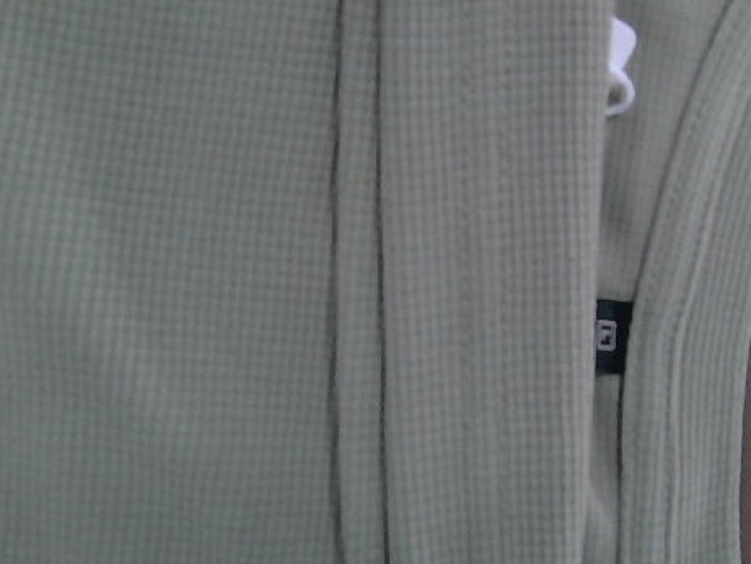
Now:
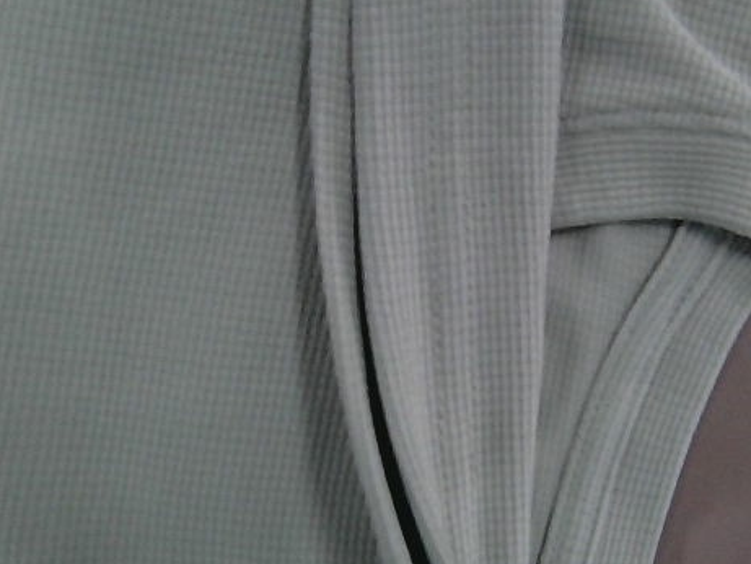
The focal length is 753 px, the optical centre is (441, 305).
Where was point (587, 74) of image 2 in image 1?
out of view
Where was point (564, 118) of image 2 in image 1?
out of view
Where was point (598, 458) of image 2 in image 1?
[702, 170]
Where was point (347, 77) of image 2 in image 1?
out of view
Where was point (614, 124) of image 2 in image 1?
out of view
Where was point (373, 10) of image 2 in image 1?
out of view
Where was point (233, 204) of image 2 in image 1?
out of view
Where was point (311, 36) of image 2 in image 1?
out of view
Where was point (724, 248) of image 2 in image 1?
out of view
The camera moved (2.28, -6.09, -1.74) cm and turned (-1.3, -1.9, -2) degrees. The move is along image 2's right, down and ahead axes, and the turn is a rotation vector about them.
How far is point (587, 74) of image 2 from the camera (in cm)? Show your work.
Same point in image 1: out of view, so can't triangulate
Depth: about 14.9 cm
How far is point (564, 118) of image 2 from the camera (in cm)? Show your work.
Same point in image 1: out of view, so can't triangulate
Depth: about 15.0 cm
